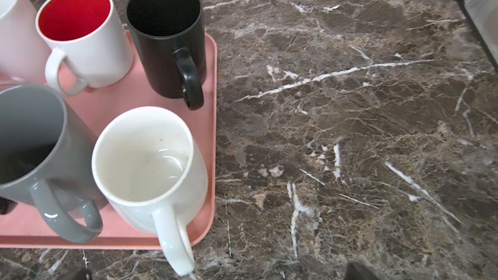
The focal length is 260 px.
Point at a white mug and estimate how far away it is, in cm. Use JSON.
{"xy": [146, 165], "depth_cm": 29.2}
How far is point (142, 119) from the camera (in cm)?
23.5
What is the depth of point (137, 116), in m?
0.231
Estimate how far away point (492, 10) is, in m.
0.425
